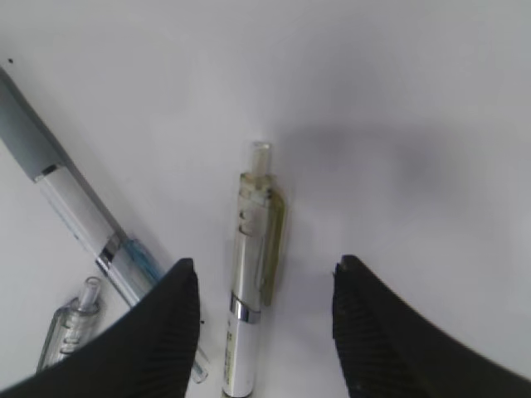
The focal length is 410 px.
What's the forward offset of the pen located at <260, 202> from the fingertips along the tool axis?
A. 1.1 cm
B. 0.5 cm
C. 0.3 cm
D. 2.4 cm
D
